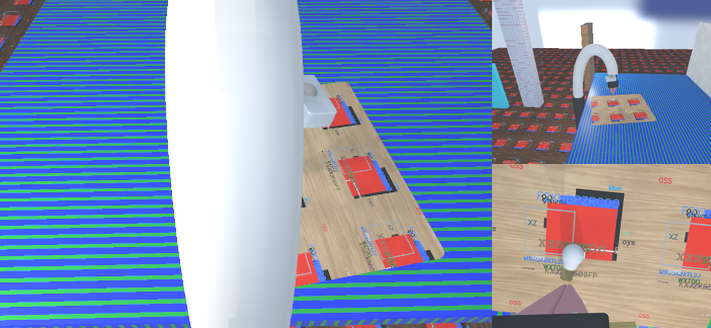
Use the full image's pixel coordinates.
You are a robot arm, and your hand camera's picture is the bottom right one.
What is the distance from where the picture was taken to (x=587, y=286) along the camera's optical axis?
0.684 ft

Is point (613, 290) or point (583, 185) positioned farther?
point (613, 290)

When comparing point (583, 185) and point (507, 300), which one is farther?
point (507, 300)

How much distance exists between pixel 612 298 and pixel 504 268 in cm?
13.1

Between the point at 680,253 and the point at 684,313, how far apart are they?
74 millimetres

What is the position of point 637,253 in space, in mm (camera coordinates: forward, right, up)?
(200, 41, -8)

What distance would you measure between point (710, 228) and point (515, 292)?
0.769 feet

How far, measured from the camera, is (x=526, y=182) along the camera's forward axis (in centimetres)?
18.8

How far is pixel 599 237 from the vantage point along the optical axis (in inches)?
7.78

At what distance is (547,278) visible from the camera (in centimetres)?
20.8

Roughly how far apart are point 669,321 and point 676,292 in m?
0.038

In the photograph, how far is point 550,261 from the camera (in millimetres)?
204

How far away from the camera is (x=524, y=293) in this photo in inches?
8.34

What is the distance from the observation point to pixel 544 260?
0.204 meters

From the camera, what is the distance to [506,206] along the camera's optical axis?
193 millimetres

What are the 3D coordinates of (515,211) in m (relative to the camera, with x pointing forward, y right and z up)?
(0.194, -0.094, 0.038)
